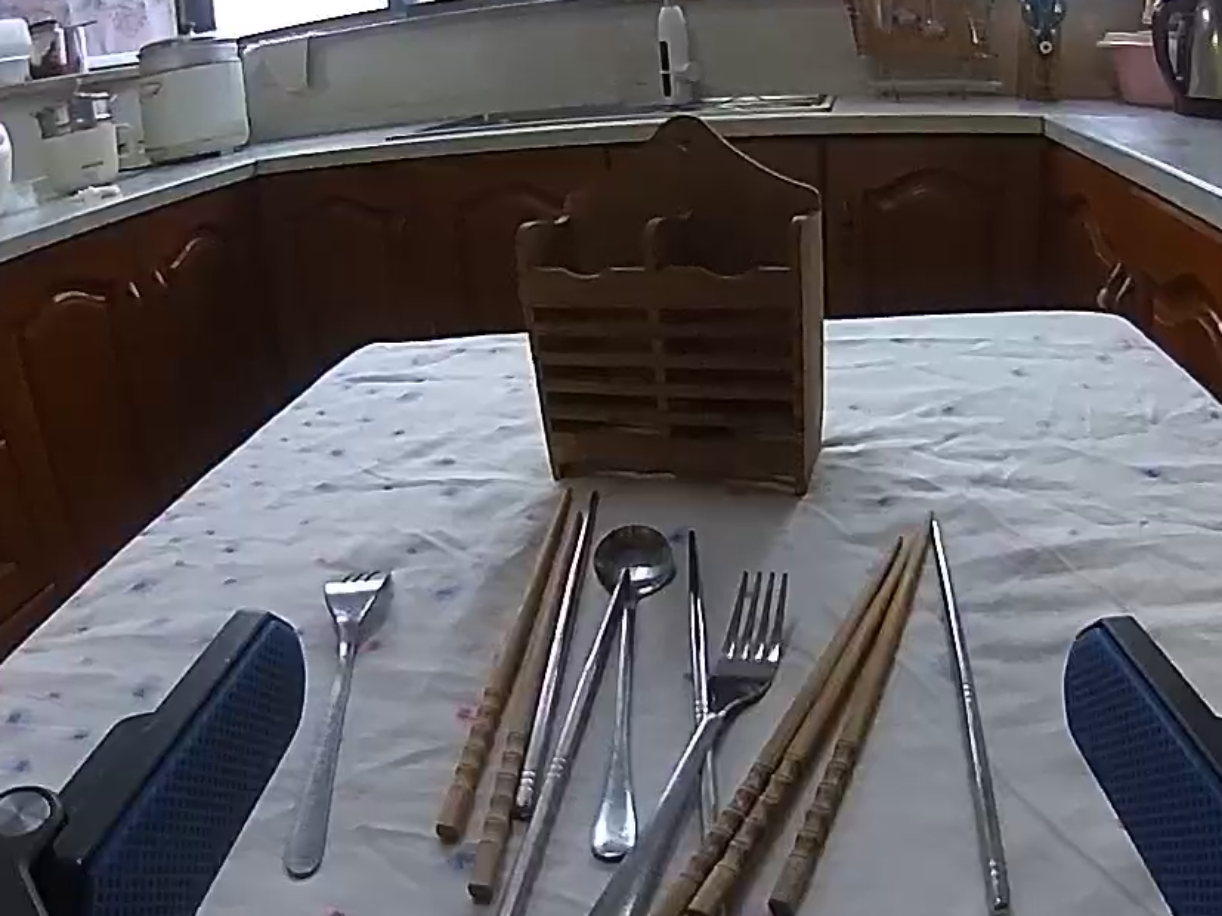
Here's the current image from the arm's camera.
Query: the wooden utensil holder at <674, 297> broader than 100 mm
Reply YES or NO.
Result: YES
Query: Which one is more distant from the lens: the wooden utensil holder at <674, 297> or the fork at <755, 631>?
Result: the wooden utensil holder
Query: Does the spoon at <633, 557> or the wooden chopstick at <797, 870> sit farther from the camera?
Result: the spoon
